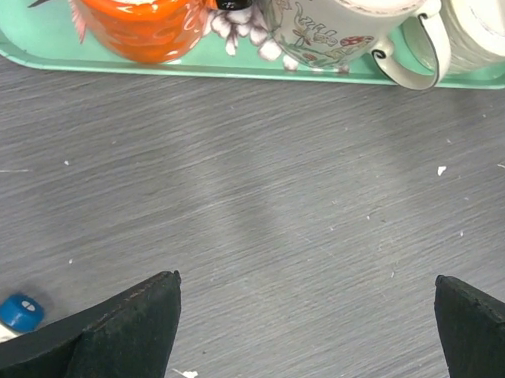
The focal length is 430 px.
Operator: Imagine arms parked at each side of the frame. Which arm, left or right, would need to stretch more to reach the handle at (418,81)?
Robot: left
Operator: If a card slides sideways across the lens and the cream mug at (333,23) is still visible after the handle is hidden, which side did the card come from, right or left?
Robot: right
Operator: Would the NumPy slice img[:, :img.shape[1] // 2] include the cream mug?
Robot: no
